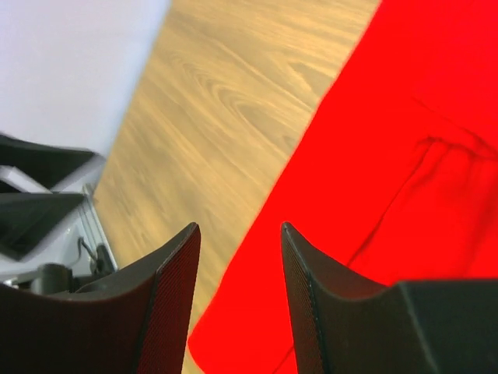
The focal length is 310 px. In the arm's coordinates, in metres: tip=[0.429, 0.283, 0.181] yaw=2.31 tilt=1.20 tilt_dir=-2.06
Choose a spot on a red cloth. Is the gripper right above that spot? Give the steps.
Red cloth: at (387, 182)
Spot straight below the gripper: (367, 237)
Gap right in the picture ≈ 0.021 m
Gap up in the picture ≈ 0.046 m
Picture right, in the arm's axes = (cos(yaw), sin(yaw)) = (cos(2.31), sin(2.31)) = (-0.674, 0.739)
Picture up, in the arm's axes = (-sin(yaw), cos(yaw)) = (-0.739, -0.674)
Move = gap right × picture right + gap up × picture up = 0.021 × (-0.674, 0.739) + 0.046 × (-0.739, -0.674) = (-0.048, -0.015) m
Goal = tip + move = (0.429, 0.283) + (-0.048, -0.015) = (0.381, 0.268) m
Distance to move = √((-0.048)² + (-0.015)²) = 0.050 m
Lined up (within 0.02 m)? 0.050 ≥ 0.02, so no
